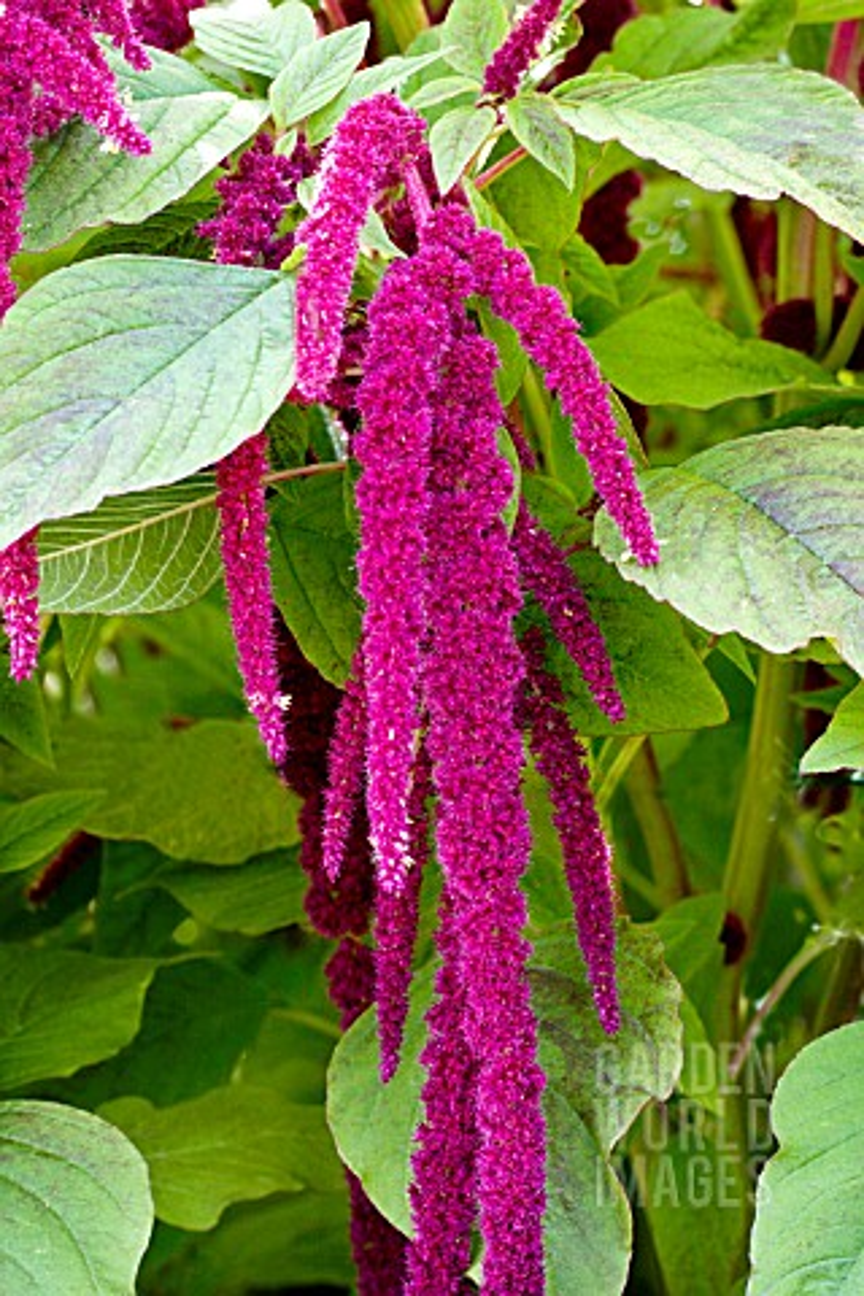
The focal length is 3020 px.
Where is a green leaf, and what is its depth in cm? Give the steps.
Pixel: (573, 1094)
Edges: (344, 1156), (676, 1043)
Apparent span = √((676 − 344)² + (1156 − 1043)²) = 351 px
True span ≈ 13.6 cm
Distance = focal length × true span / apparent span = 3020 × 13.6 / 351 = 117.0 cm
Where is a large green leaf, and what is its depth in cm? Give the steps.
Pixel: (136, 179)
Edges: (25, 222), (230, 93)
Apparent span = √((230 − 25)² + (222 − 93)²) = 242 px
True span ≈ 8.8 cm
Distance = focal length × true span / apparent span = 3020 × 8.8 / 242 = 109.8 cm
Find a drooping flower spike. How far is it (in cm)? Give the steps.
Pixel: (576, 824)
Edges: (533, 630), (619, 1024)
Apparent span = √((619 − 533)² + (1024 − 630)²) = 403 px
True span ≈ 14.3 cm
Distance = focal length × true span / apparent span = 3020 × 14.3 / 403 = 107.2 cm
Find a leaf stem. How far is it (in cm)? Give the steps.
Pixel: (657, 824)
Edges: (641, 743), (676, 900)
Apparent span = √((676 − 641)² + (900 − 743)²) = 161 px
True span ≈ 8.4 cm
Distance = focal length × true span / apparent span = 3020 × 8.4 / 161 = 157.6 cm
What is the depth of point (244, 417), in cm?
98.1
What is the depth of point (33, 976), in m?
1.45
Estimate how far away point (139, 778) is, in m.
1.55
